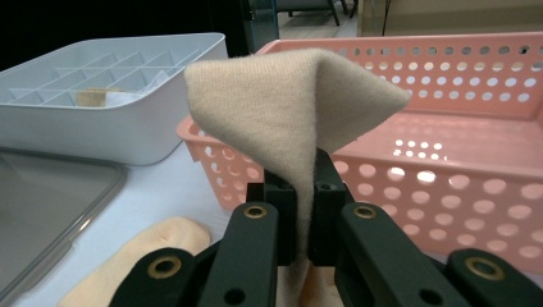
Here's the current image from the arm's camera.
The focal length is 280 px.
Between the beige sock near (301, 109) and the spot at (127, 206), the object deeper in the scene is the spot at (127, 206).
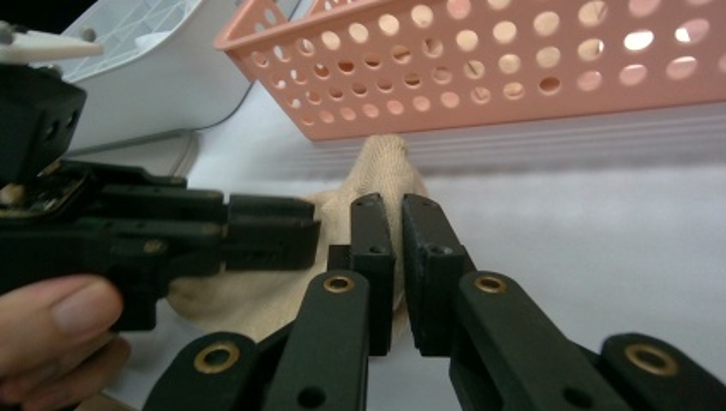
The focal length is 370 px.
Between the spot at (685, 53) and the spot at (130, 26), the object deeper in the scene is the spot at (130, 26).
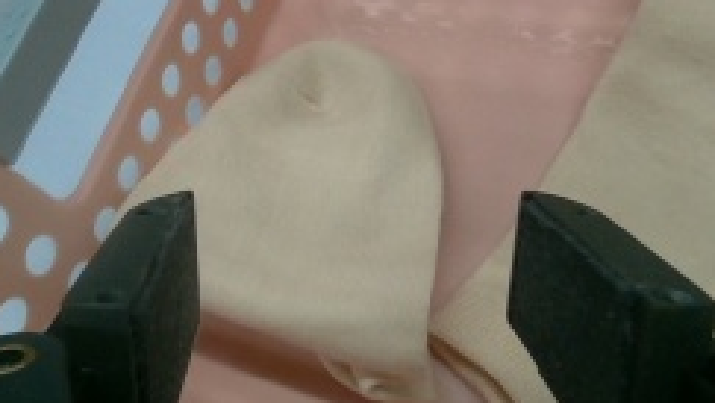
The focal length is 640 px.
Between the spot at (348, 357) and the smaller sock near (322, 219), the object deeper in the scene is the smaller sock near (322, 219).
